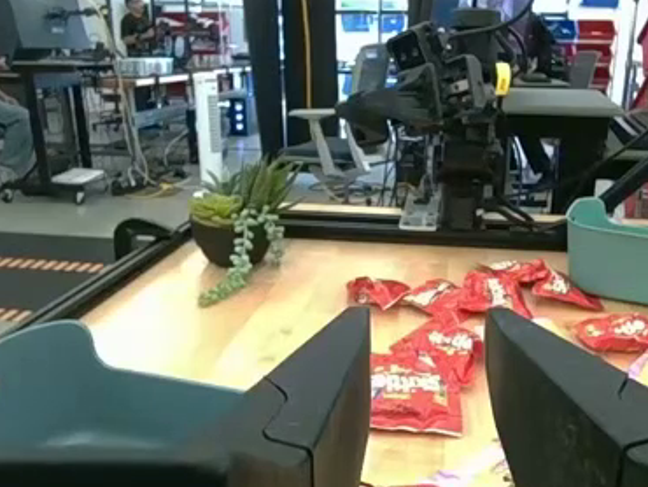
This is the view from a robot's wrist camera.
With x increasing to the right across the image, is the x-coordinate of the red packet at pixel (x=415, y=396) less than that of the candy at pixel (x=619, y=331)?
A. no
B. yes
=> B.
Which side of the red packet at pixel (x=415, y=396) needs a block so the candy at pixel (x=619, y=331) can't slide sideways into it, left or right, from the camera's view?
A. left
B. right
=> B.
